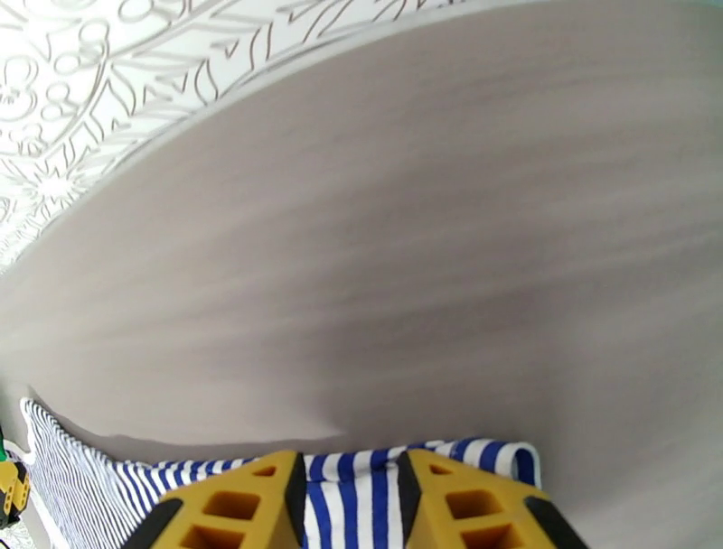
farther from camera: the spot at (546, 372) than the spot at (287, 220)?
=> nope
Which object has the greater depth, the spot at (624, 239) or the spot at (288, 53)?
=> Between the spot at (624, 239) and the spot at (288, 53), the object deeper in the scene is the spot at (288, 53).
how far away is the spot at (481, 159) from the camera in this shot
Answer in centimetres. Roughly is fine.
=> The camera is separated from the spot at (481, 159) by 9 centimetres.
